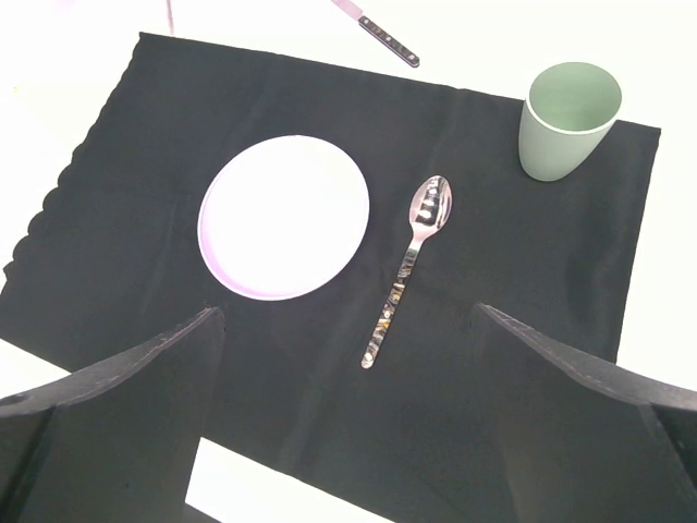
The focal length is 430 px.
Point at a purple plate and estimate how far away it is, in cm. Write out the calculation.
Position in the image: (283, 216)
Endpoints: (219, 281), (347, 153)
Apparent size = sqrt((347 - 219)^2 + (281 - 153)^2) = 181 px
Actual size: about 19.9 cm
Distance = focal length * actual size / apparent size = 430 * 19.9 / 181 = 47.3 cm
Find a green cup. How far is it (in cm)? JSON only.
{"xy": [566, 119], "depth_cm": 41.8}
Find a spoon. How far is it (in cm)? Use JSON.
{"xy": [408, 267], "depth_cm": 44.2}
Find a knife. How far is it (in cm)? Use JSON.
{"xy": [381, 38], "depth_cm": 55.1}
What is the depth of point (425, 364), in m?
0.412
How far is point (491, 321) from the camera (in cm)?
13.1
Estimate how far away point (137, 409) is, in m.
0.091
